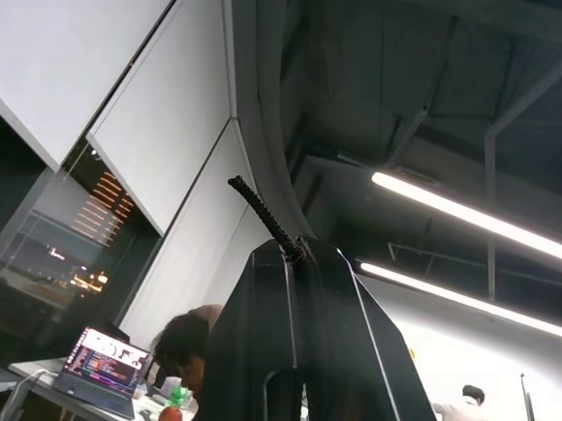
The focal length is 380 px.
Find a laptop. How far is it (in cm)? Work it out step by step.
Location: (104, 368)
Opposite edges: (69, 356), (136, 384)
Size in the image = √((136 − 69)² + (384 − 356)²) = 73 px
True size ≈ 27.5 cm
Distance = focal length × true size ÷ size in the image = 380 × 27.5 ÷ 73 = 143.2 cm
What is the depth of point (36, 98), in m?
1.147
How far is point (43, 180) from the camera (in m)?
1.308
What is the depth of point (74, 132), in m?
1.347
